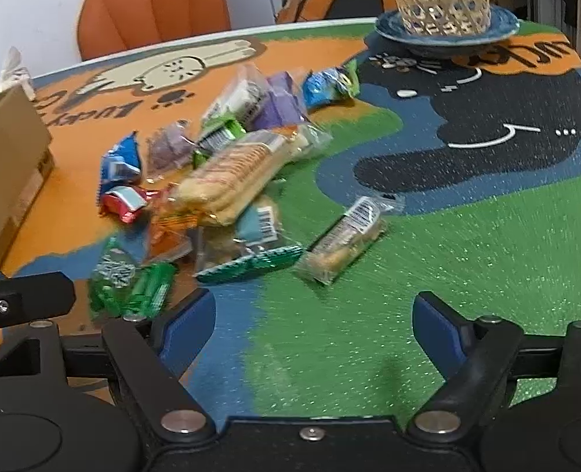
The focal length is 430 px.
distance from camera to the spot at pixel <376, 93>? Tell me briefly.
371 mm or so.
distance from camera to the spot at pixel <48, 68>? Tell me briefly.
1022 mm or so.
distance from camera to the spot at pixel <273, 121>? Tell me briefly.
315 mm or so.
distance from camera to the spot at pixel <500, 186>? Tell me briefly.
249 mm or so.
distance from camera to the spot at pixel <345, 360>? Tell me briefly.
194 mm or so.
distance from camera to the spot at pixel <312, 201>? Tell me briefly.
282 mm or so.
